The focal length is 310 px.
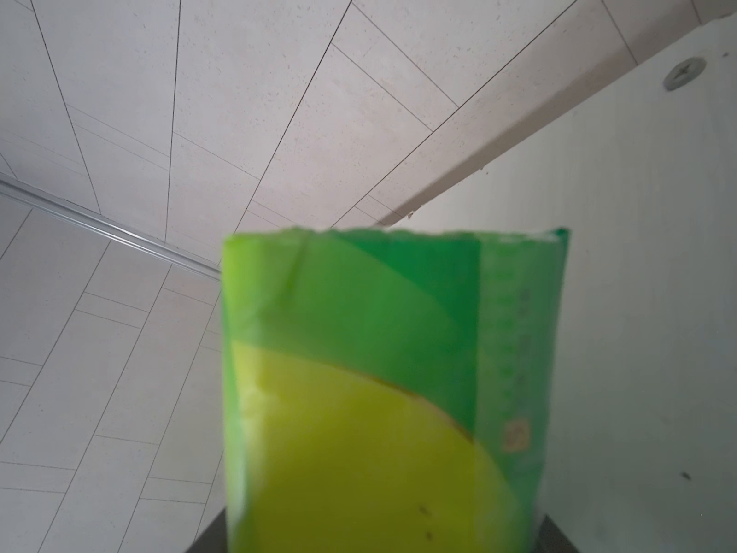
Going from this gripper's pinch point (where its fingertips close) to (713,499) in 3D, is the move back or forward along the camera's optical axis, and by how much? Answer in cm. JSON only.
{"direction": "back", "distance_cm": 1.7}

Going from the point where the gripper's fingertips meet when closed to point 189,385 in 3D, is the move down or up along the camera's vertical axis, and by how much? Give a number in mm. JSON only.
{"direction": "down", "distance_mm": 193}

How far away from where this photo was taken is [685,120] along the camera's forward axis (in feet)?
0.38

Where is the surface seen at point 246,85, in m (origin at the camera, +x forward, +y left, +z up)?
(0.353, 0.132, 0.193)

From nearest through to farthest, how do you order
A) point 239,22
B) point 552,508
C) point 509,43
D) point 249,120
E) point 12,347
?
point 552,508
point 509,43
point 239,22
point 249,120
point 12,347

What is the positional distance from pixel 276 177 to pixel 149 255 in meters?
0.49

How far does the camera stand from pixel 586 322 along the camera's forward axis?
0.12 m

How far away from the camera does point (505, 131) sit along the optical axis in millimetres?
329

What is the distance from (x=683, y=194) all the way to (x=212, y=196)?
595mm

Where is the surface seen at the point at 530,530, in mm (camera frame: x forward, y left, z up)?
(61, -34, -49)

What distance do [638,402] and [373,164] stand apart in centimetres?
36.6

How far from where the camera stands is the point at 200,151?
0.46m

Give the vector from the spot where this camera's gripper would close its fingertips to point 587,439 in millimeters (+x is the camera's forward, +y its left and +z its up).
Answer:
(11, -73, 2)

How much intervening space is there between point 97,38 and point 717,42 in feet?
1.61

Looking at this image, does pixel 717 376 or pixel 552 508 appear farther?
pixel 552 508

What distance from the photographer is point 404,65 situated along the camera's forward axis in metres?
0.30

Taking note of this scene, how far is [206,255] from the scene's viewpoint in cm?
77.0

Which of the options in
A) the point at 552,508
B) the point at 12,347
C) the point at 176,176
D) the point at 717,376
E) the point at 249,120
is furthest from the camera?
the point at 12,347

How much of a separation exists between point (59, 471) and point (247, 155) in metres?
0.71

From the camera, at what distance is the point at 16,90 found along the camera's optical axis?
0.43m

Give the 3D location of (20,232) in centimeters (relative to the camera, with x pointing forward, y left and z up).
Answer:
(65.4, 69.6, 8.2)

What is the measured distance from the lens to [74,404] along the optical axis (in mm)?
650

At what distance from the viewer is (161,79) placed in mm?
371

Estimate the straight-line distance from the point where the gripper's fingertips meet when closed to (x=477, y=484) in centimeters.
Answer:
4.4

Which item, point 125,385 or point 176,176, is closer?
point 176,176

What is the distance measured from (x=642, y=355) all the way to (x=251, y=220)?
59.4 centimetres

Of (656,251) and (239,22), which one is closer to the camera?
(656,251)
